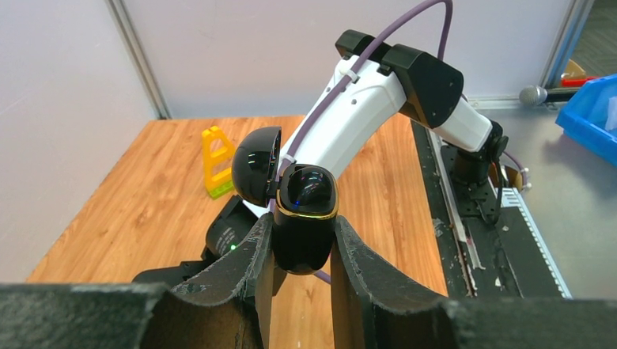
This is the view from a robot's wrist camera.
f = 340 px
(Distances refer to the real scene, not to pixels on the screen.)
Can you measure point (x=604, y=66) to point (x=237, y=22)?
2.815 meters

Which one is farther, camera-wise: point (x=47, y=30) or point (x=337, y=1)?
Point (x=337, y=1)

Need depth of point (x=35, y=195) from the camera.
0.611 meters

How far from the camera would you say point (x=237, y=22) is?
0.817 meters

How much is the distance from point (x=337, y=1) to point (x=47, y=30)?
0.584 meters

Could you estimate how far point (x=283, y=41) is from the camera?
0.839 meters

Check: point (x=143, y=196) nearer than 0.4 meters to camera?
No

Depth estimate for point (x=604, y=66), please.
2.423 meters

